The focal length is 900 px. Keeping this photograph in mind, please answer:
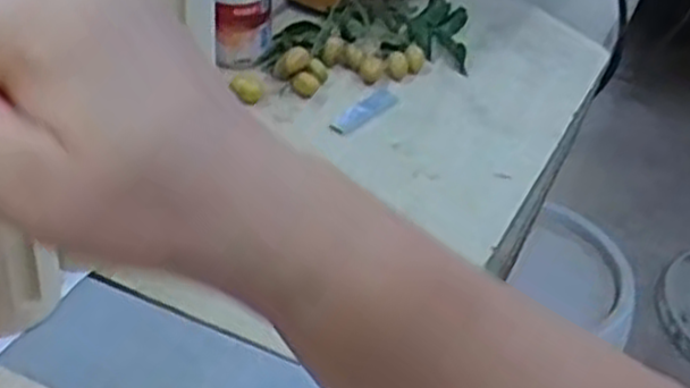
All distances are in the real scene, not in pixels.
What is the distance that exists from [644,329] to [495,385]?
1.409 meters

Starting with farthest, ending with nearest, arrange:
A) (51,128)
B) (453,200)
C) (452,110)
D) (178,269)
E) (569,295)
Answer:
(569,295) > (452,110) > (453,200) > (178,269) > (51,128)

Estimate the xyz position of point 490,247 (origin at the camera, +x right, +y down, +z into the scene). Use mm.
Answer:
(107, 39, 667)

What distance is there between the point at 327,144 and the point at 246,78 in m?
0.105

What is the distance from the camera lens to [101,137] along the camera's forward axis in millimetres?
194

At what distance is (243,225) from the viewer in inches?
8.36

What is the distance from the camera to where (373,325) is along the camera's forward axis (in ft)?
0.781

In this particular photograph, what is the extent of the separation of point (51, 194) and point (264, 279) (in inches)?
2.23

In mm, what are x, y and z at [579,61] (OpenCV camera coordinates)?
(224, -127, 872)

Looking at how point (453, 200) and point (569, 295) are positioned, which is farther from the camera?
point (569, 295)

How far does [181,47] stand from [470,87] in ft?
2.056

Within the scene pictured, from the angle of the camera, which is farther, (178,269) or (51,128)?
(178,269)

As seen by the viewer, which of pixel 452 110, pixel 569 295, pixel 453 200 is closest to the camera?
pixel 453 200

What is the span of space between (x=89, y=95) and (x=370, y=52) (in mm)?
648

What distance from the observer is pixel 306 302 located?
0.230m

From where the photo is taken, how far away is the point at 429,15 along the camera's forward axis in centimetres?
90.4

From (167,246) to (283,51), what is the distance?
0.623 metres

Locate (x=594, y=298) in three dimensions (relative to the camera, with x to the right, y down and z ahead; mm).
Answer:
(311, 131, 1148)

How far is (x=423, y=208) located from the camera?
712mm

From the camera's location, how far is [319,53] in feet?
2.759

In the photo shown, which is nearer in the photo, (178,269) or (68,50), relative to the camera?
(68,50)

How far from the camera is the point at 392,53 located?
82.9cm

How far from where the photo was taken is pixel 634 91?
83.91 inches
